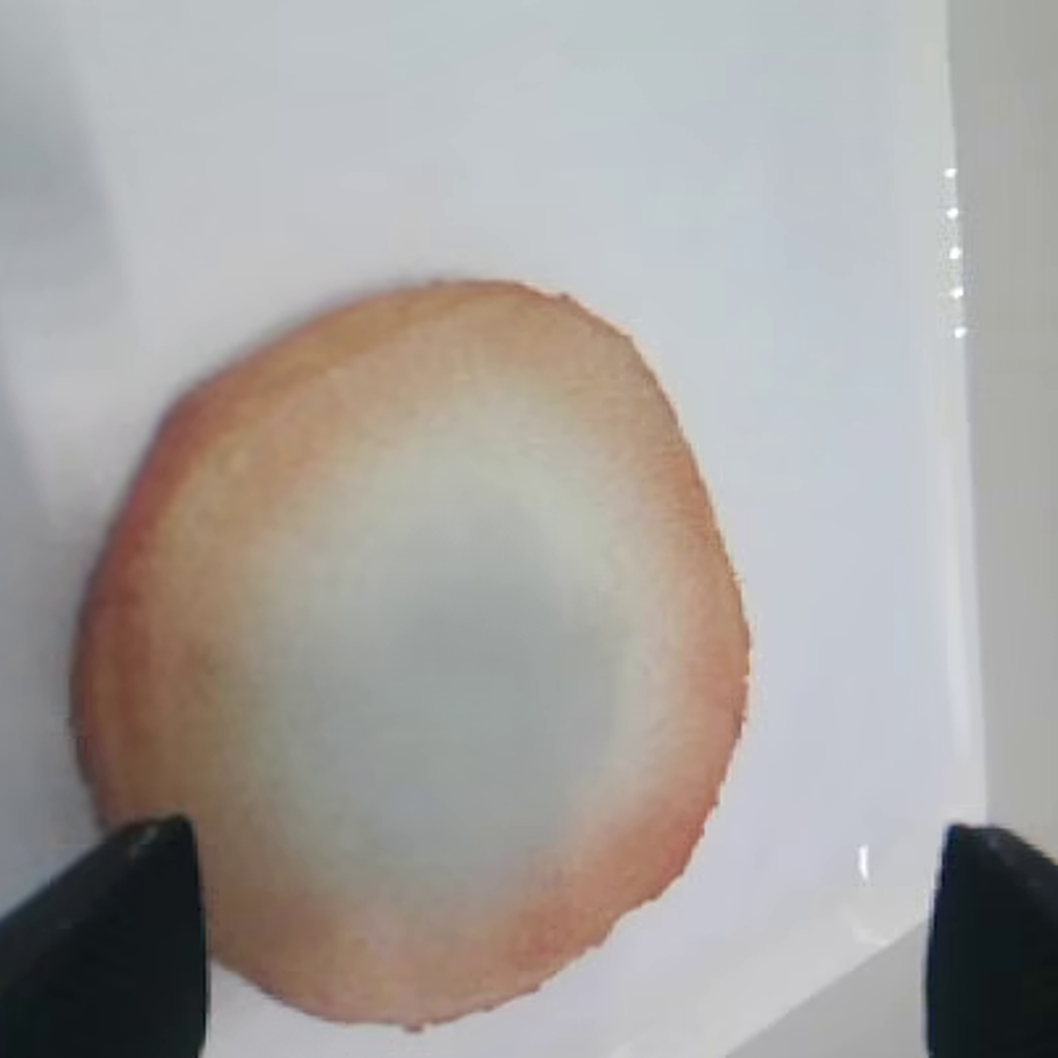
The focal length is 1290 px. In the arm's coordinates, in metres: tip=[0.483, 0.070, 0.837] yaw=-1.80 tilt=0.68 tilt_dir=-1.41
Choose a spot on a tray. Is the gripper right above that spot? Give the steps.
Tray: at (1035, 529)
Going straight down, the gripper lands at: (360, 773)
Gap right in the image ~ 0.148 m
Gap up in the image ~ 0.019 m
Image right, in the arm's axes = (cos(yaw), sin(yaw)) = (cos(-1.80), sin(-1.80)) = (-0.227, -0.974)
Image up, in the arm's axes = (-sin(yaw), cos(yaw)) = (0.974, -0.227)
Move = gap right * image right + gap up * image up = 0.148 * (-0.227, -0.974) + 0.019 * (0.974, -0.227) = (-0.015, -0.148) m
Target = tip + move = (0.483, 0.070) + (-0.015, -0.148) = (0.468, -0.078) m
Length of the move = sqrt((-0.015)**2 + (-0.148)**2) = 0.149 m
Lined up (within 0.02 m)? 0.149 >= 0.02, so no
